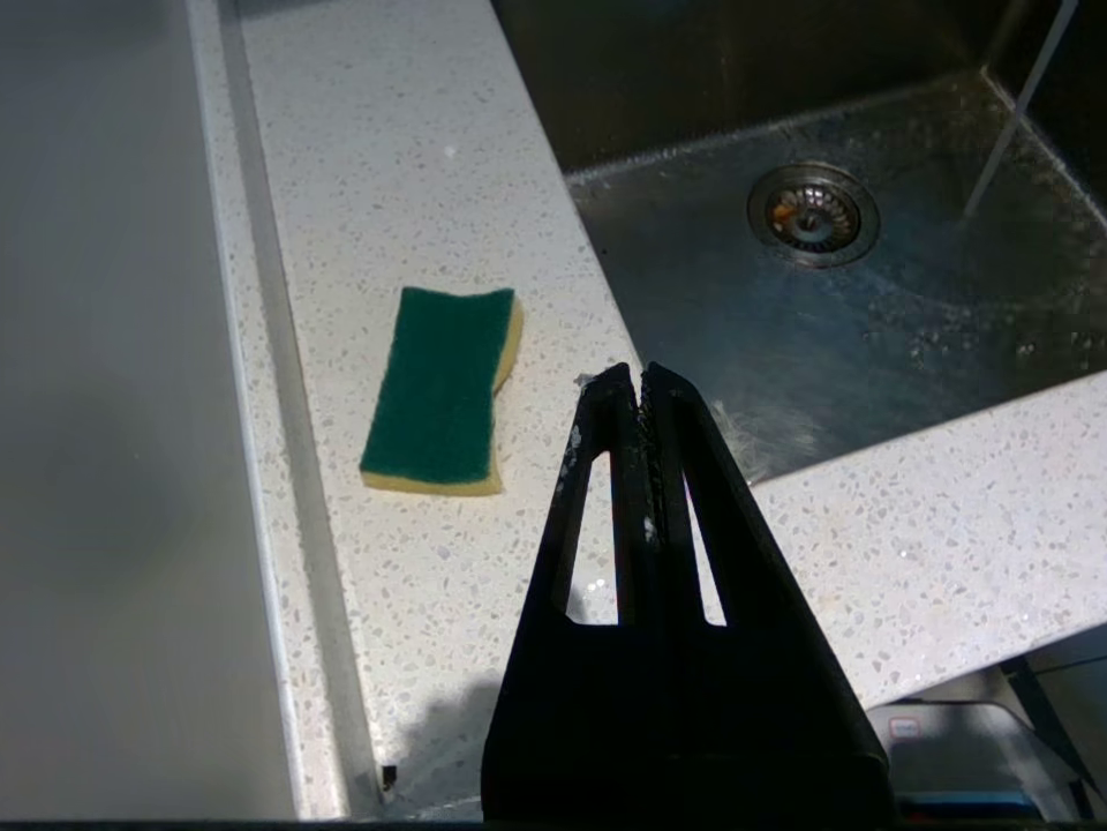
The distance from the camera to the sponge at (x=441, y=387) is 37 cm.
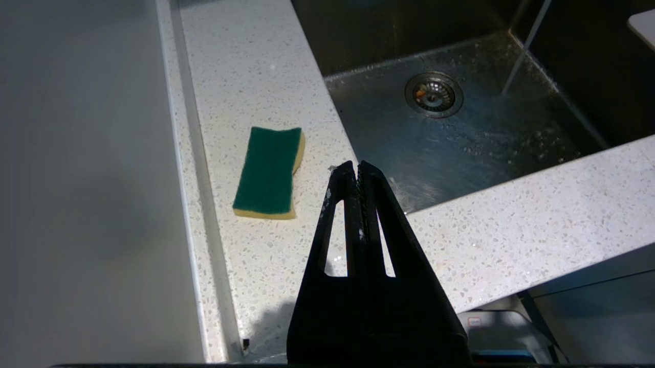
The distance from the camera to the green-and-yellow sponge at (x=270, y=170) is 37 cm.
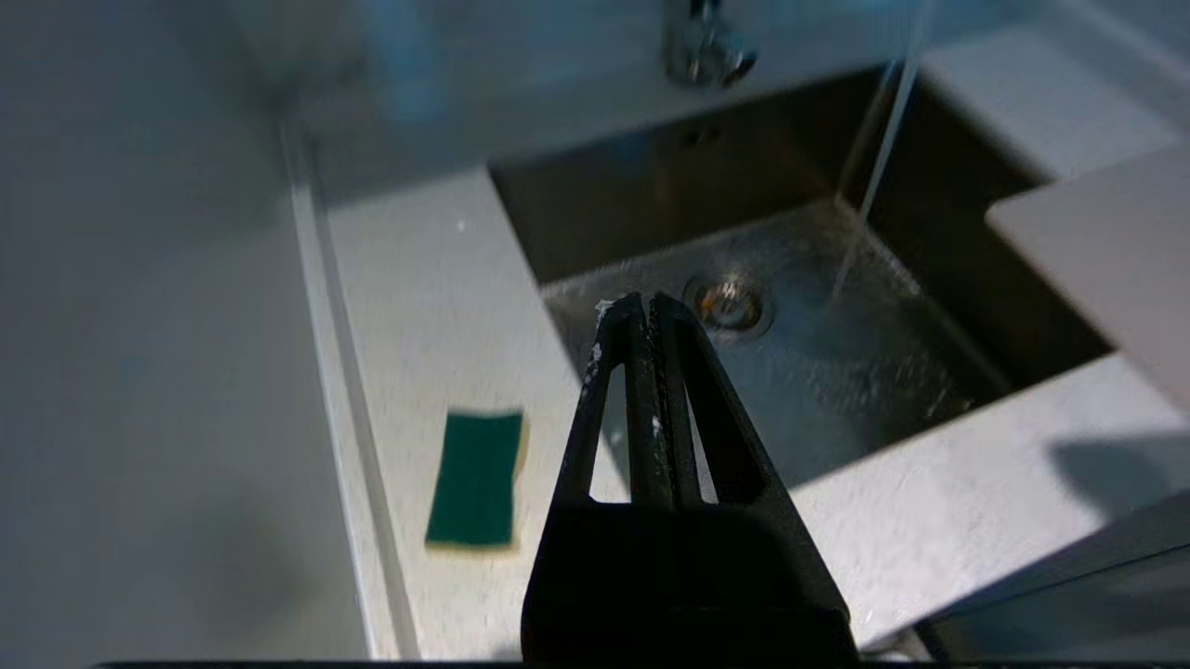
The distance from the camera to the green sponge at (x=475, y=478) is 43 cm.
